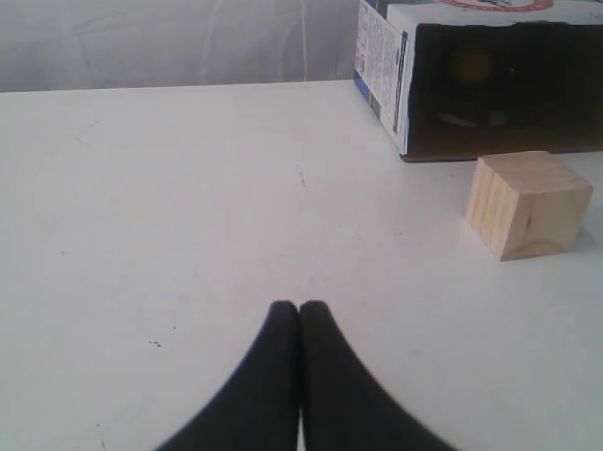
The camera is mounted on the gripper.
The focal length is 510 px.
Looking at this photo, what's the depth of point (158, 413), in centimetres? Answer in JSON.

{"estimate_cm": 27.3}

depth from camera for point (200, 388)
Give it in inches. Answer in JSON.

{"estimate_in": 11.2}

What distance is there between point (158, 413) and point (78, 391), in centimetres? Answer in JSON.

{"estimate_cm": 4.7}

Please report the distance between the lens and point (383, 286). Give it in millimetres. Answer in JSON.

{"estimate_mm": 360}

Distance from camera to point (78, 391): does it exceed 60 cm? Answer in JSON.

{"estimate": false}

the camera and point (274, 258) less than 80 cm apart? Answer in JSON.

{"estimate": true}

